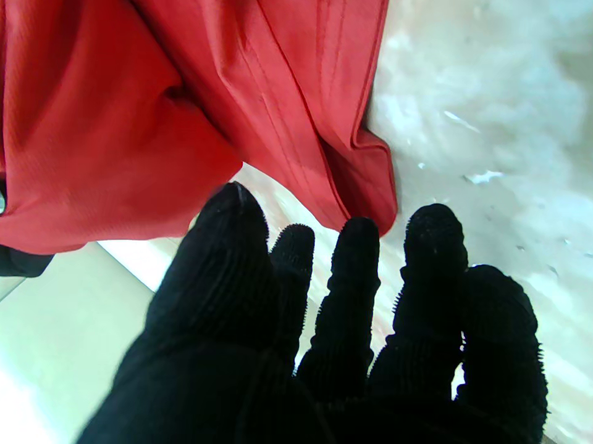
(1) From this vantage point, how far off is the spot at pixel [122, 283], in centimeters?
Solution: 57.7
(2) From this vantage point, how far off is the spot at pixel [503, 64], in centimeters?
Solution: 10.1
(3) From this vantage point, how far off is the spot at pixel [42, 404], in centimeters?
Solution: 45.8
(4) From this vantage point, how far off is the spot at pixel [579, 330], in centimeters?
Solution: 14.7
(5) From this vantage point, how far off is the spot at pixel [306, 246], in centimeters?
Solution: 14.6
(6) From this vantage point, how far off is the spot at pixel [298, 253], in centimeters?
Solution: 14.2
